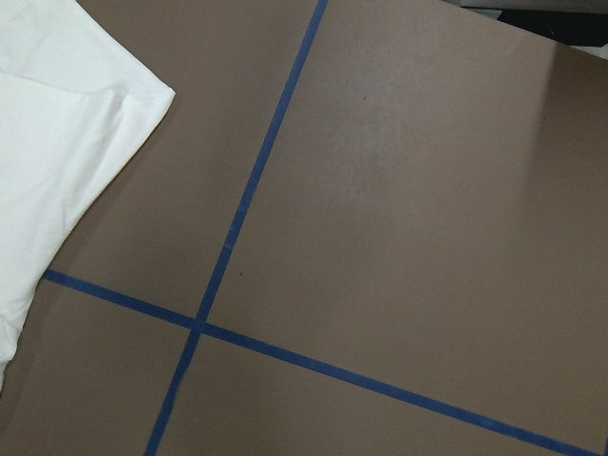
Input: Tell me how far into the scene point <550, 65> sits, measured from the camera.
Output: 46.9 centimeters
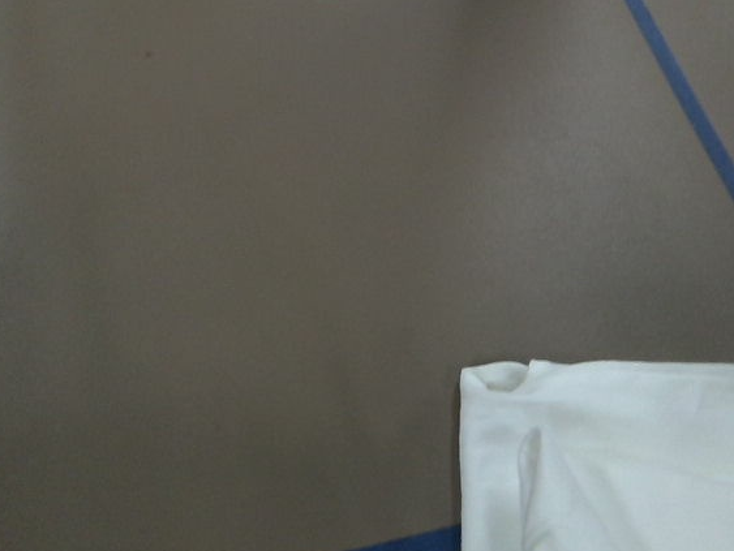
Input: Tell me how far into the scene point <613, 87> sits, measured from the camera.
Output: 31.8 centimeters
